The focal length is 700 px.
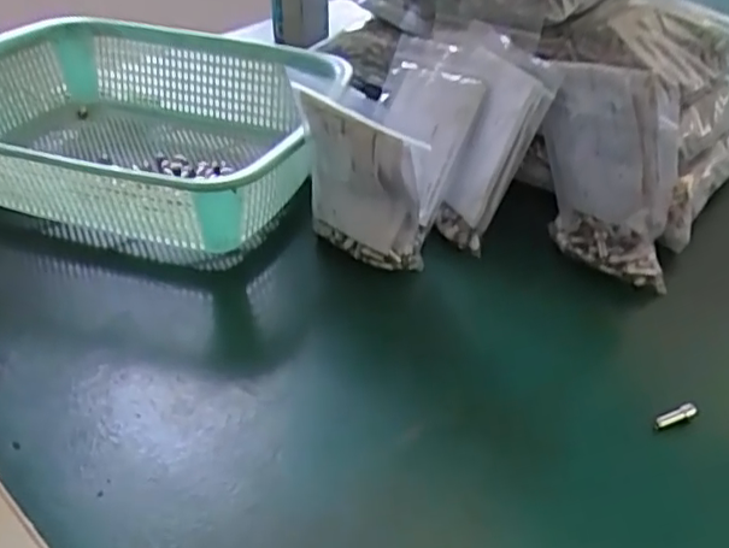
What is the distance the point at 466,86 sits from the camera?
487 millimetres

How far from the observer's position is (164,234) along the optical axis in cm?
45.2

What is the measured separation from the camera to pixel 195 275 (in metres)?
0.480

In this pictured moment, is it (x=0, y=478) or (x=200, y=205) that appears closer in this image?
(x=0, y=478)

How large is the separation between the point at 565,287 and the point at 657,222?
0.238ft

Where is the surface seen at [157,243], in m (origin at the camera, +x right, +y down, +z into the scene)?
(-0.138, -0.020, 0.464)

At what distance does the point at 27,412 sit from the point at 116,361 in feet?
0.179

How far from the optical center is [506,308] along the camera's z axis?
0.463 m

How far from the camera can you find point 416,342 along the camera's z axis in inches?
17.88

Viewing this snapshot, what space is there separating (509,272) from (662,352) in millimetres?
113

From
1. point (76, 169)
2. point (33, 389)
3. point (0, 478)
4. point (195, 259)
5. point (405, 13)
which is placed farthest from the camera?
point (405, 13)

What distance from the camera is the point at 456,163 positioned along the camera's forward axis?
49.2 cm

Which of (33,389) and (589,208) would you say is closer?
(33,389)

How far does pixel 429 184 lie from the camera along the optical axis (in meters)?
0.490

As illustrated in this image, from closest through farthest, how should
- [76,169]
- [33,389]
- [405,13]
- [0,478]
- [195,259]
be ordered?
[0,478] → [33,389] → [76,169] → [195,259] → [405,13]

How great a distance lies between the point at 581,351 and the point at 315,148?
22.2cm

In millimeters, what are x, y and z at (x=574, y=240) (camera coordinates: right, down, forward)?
(143, -23, 477)

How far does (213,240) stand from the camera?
451 mm

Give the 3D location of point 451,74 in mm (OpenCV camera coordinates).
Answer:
(61, -140, 490)

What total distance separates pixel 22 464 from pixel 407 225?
0.260 metres

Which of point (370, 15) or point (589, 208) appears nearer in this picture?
point (589, 208)

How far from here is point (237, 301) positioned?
1.561 feet

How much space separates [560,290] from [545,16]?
191mm
